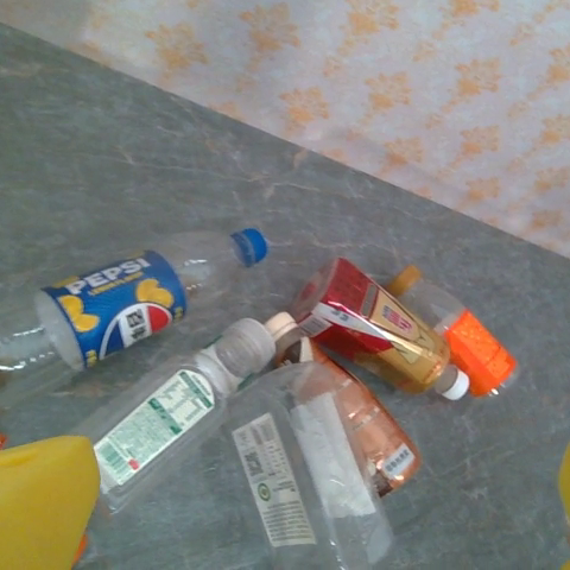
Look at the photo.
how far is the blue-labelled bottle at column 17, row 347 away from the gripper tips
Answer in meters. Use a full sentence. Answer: From the end effector fingertips to the blue-labelled bottle at column 17, row 347 it is 0.238 m.
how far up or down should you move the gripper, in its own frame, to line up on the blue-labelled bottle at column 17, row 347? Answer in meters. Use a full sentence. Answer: In gripper coordinates, the vertical correction needed to align with the blue-labelled bottle at column 17, row 347 is 0.071 m down.
